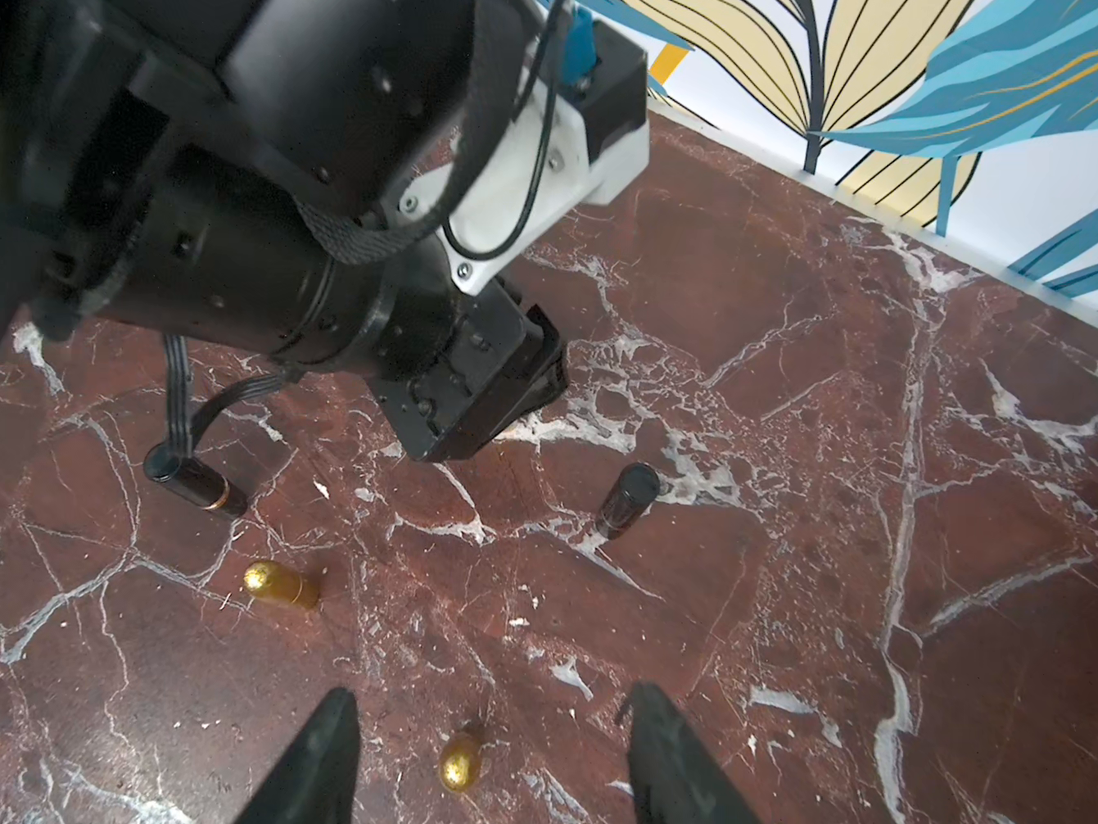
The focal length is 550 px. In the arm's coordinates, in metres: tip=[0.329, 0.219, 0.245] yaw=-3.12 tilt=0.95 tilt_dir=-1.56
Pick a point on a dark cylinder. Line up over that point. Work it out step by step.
Dark cylinder: at (626, 497)
Going straight down, the gripper lands at: (481, 715)
Gap right in the image: about 0.070 m
Gap up in the image: about 0.090 m
Image right, in the arm's axes = (cos(yaw), sin(yaw)) = (cos(-3.12), sin(-3.12)) = (-1.000, -0.022)
Image up, in the arm's axes = (-sin(yaw), cos(yaw)) = (0.022, -1.000)
Move = gap right * image right + gap up * image up = 0.070 * (-1.000, -0.022) + 0.090 * (0.022, -1.000) = (-0.068, -0.092) m
Target = tip + move = (0.329, 0.219) + (-0.068, -0.092) = (0.261, 0.127) m
Distance to move = sqrt((-0.068)^2 + (-0.092)^2) = 0.114 m
Already lined up (within 0.02 m)? 0.114 >= 0.02, so no
